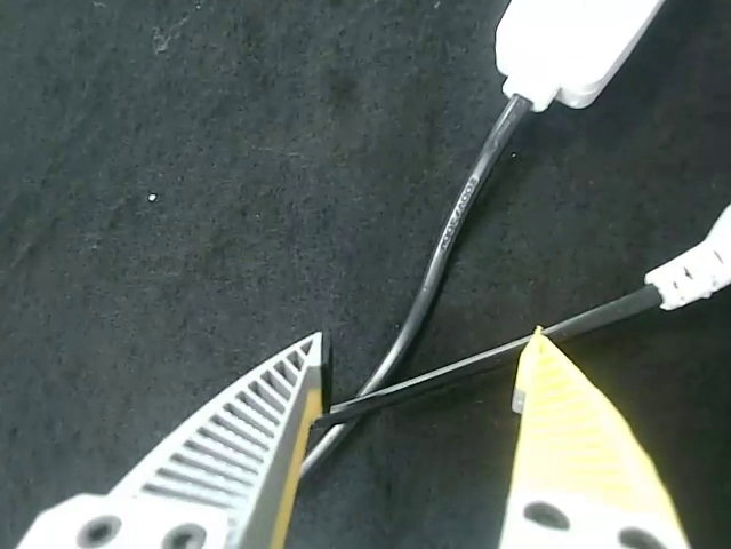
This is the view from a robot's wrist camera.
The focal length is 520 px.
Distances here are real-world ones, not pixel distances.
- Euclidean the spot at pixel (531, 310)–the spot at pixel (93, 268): 5.2 in
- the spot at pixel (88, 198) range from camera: 6.7 in
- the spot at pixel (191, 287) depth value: 6.2 in
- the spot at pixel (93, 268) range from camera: 6.5 in
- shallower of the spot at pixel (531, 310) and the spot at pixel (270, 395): the spot at pixel (270, 395)
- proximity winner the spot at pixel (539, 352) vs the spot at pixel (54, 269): the spot at pixel (539, 352)
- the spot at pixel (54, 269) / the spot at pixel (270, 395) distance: 4.2 in
